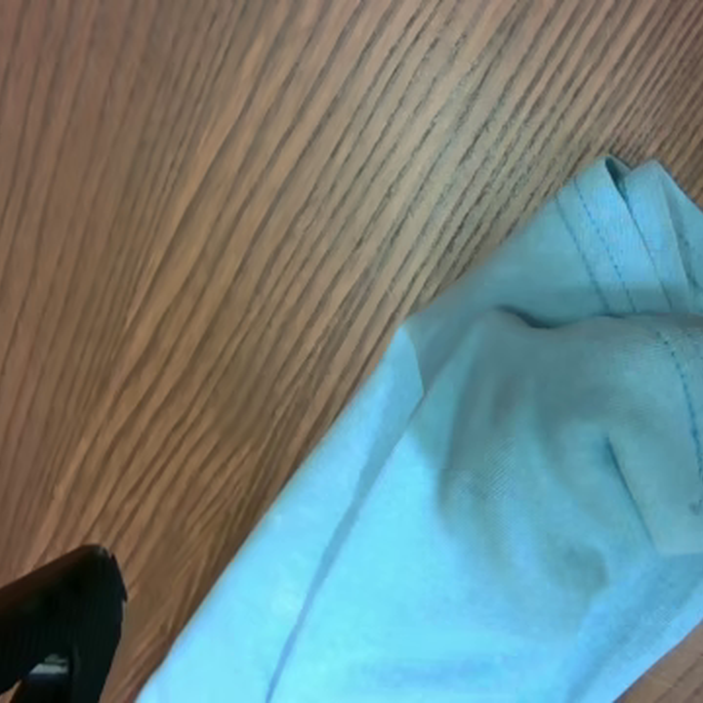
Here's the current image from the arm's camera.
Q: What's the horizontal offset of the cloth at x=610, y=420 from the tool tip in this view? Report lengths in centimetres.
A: Right by 4.8 cm.
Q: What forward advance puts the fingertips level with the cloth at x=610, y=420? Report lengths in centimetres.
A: About 6.5 cm.
